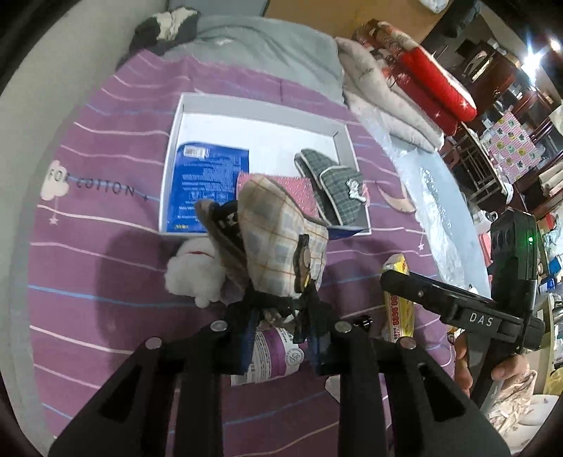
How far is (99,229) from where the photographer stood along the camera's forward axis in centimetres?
16.1

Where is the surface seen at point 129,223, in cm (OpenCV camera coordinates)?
(-15.2, -0.9, 18.2)

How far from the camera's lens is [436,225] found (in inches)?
19.06

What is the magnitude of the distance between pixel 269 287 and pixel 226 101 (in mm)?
269

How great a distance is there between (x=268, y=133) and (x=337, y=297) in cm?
24.8

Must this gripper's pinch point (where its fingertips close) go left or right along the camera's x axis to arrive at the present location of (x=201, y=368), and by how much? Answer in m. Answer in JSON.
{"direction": "left", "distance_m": 0.024}

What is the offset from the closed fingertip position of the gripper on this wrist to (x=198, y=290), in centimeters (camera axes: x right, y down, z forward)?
(-6.8, 1.6, 4.1)

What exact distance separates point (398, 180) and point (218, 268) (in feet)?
1.222

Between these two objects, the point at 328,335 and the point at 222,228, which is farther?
the point at 222,228

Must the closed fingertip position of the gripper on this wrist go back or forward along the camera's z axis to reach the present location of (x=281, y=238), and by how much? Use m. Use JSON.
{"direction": "back", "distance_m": 0.045}

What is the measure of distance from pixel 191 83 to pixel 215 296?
32.6cm

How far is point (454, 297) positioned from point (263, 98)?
0.405m

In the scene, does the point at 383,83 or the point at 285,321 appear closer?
the point at 285,321

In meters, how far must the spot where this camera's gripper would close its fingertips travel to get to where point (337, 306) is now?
0.139

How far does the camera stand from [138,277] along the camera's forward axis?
169 mm

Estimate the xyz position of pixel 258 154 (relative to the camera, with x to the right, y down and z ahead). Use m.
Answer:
(-0.028, -0.106, 0.284)

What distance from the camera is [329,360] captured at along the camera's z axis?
0.065m

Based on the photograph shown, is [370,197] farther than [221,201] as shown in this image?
Yes

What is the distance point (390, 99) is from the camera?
0.563m

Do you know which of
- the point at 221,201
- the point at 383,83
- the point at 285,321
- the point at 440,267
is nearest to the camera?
the point at 285,321

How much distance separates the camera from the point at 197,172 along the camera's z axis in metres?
0.244

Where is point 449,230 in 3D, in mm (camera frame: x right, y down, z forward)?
(602, -5, 591)

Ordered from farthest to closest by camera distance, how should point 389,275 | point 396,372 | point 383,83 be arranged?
point 383,83 → point 389,275 → point 396,372

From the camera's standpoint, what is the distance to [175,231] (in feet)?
0.718

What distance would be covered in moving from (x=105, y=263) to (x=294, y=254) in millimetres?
182

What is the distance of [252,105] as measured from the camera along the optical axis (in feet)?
0.881

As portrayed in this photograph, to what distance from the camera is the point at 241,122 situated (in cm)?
28.7
